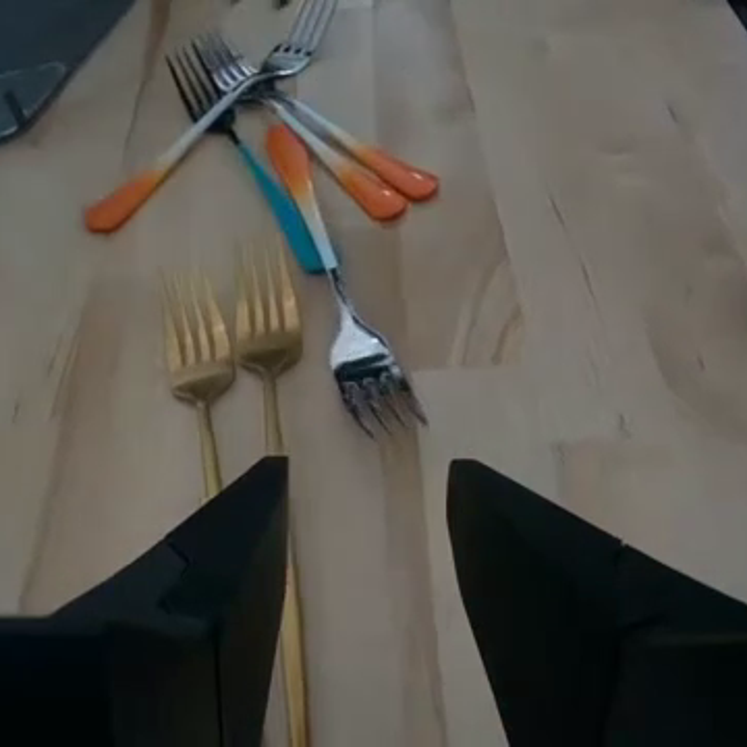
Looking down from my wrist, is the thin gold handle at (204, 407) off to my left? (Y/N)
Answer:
Y.
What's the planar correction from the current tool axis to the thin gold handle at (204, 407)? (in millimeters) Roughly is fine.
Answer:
left: 55, down: 44
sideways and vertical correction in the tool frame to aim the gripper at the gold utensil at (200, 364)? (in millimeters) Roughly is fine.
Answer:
left: 59, down: 32
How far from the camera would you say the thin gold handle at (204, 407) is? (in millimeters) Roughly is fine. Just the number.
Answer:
261
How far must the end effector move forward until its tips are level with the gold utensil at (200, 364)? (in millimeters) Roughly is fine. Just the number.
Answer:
161
